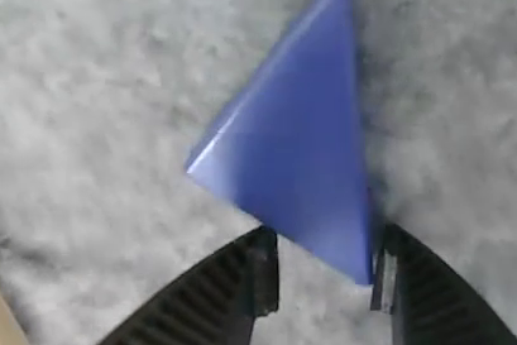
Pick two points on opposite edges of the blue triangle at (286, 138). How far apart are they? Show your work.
Actual span ≈ 3.3 cm
Opposite edges: (194, 147), (363, 132)
Span in pixels = sqrt((363 - 194)^2 + (147 - 132)^2) = 170 px
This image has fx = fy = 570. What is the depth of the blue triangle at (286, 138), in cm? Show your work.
Depth = focal length * actual span / span in pixels = 570 * 3.3 / 170 = 11.1 cm
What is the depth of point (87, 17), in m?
0.102
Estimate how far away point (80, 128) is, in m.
0.115
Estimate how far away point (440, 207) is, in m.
0.120
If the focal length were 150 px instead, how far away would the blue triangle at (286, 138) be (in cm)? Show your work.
Depth = focal length * actual span / span in pixels = 150 * 3.3 / 170 = 2.9 cm
